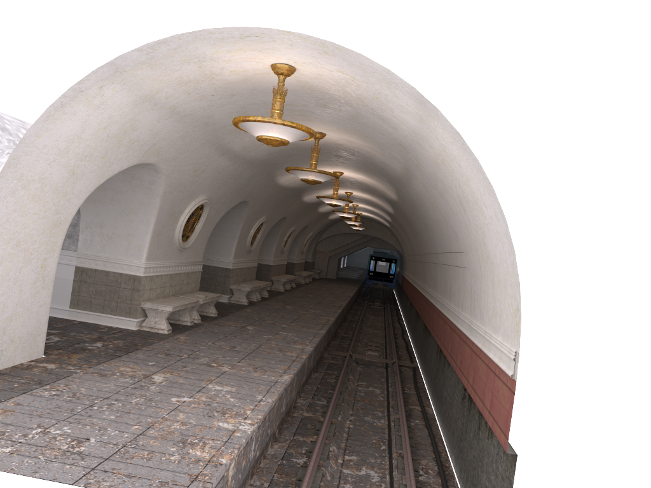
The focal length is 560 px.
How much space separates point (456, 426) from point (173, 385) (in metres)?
4.41

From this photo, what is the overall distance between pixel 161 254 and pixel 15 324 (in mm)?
4219

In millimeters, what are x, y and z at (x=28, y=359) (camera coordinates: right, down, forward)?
(-3742, 1461, 7098)

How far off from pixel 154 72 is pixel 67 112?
103 cm

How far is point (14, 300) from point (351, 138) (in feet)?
19.5

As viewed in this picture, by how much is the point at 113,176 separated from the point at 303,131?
15.0ft

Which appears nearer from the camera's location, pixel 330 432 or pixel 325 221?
pixel 330 432

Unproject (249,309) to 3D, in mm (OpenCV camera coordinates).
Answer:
(-2046, 1772, 15183)

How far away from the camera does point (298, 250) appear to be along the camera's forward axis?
28200mm

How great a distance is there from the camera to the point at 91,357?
774cm

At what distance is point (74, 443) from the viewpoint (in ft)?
15.7

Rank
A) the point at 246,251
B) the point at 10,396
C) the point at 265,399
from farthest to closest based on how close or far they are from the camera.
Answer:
the point at 246,251 > the point at 265,399 > the point at 10,396

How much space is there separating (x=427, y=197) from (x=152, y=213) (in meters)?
4.89

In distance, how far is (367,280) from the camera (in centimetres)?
4040

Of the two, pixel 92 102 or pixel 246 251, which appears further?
pixel 246 251

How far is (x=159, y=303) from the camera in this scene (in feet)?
33.9

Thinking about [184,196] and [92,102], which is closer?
[92,102]

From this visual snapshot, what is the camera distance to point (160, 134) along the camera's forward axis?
803 centimetres

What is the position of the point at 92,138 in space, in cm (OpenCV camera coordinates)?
(-282, -128, 683)

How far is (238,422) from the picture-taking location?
19.4 ft

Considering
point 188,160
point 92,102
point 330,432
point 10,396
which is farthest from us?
point 188,160

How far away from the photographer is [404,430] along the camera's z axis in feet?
31.0

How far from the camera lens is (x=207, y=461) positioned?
4.80 metres
